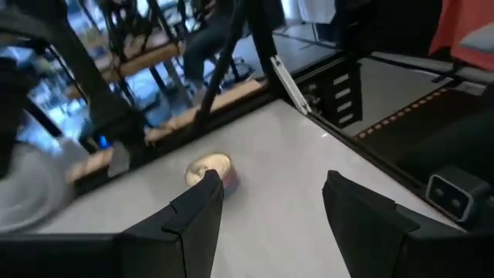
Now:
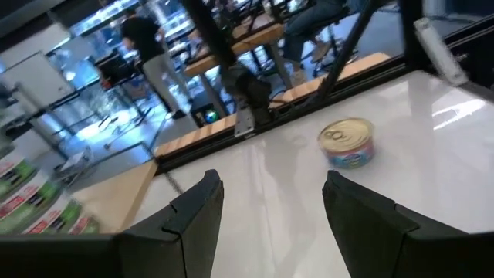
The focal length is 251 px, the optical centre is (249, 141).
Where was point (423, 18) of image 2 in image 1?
[276, 56]
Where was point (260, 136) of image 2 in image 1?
[136, 171]
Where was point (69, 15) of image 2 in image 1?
out of view
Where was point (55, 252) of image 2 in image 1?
on the gripper
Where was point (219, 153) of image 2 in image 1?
[90, 195]
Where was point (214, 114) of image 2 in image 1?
[106, 140]
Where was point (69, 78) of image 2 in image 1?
out of view
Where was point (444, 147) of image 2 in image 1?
[290, 174]
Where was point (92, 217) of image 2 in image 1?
out of view
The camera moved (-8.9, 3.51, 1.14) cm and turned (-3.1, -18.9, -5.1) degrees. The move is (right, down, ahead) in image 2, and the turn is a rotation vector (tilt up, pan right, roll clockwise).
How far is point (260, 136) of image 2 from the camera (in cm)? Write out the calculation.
Match in image 1: (136, 171)
Lens distortion: small
Corrected for the turn = (136, 171) rotated by (3.1, 18.9, 5.1) degrees = (224, 149)
Disparity in x = 224 - 260 = -36 px
Pixels from centre = 224 - 249 = -25 px
Depth = (focal length · move right - pixels from centre · move ahead) / disparity = (251 · (-8.9) - (-25) · 1.14) / (-36) = (-2233.9 - (-28.5)) / (-36) = -2205.4 / (-36) = 61.3 cm
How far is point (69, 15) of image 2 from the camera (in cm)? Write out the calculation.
Match in image 1: out of view, so can't triangulate
Depth by eye ≈ 362.0 cm
